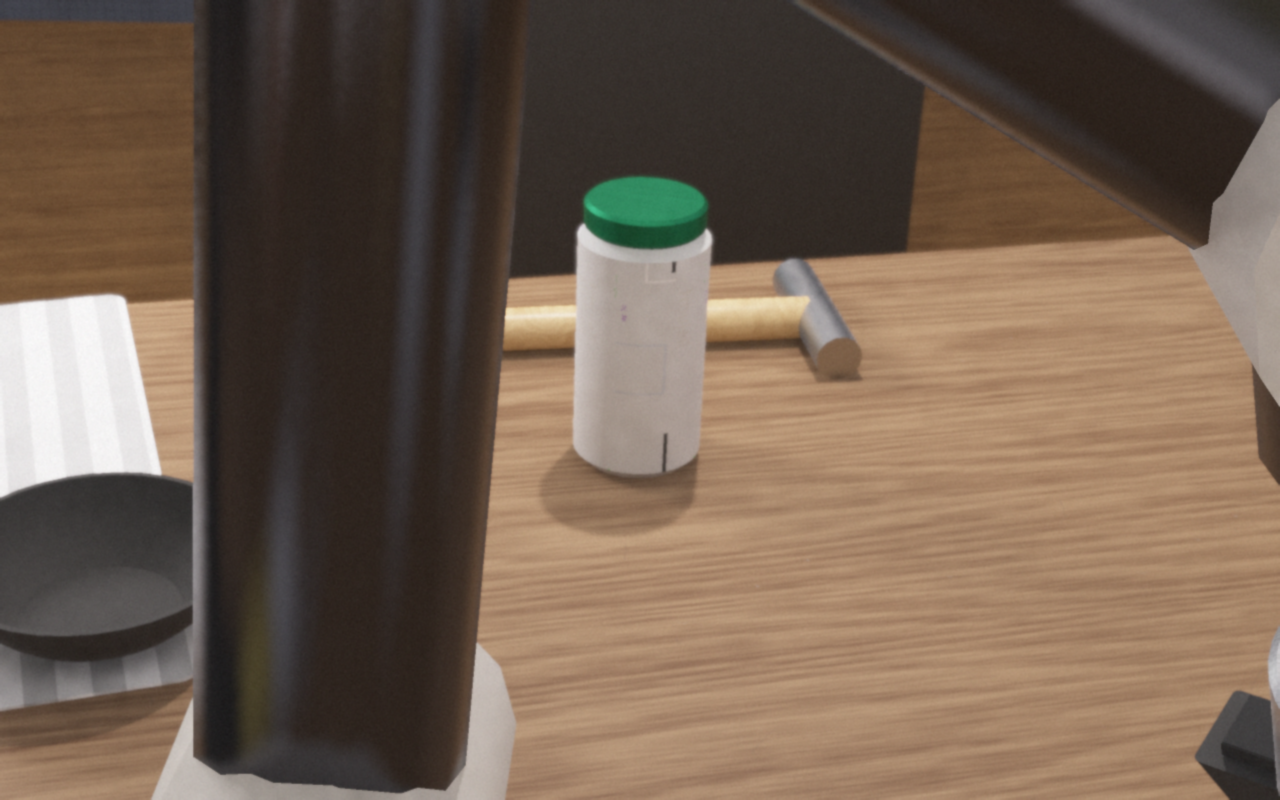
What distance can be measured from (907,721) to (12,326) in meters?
0.59

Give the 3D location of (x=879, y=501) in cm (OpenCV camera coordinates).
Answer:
(12.2, 5.2, 95.3)

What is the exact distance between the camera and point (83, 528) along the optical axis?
2.850 ft

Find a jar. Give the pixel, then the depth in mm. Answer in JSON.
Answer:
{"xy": [641, 326], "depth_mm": 917}

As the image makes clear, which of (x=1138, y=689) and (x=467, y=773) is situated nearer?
(x=467, y=773)

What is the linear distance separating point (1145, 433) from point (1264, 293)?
71.1 centimetres

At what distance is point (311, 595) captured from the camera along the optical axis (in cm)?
45.2

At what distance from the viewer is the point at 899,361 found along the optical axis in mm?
1094

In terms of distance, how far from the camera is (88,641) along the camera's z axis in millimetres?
766

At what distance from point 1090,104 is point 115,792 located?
0.52 m

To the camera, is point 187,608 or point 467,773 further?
point 187,608

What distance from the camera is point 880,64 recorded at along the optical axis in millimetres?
2187

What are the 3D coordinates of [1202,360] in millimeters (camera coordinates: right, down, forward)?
(334, -23, 1110)

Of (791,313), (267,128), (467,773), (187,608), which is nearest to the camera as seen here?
(267,128)

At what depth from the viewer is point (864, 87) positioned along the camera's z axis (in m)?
2.20

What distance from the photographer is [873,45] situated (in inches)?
14.92

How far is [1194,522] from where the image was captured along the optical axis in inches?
37.25

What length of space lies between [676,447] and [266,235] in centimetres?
55.8
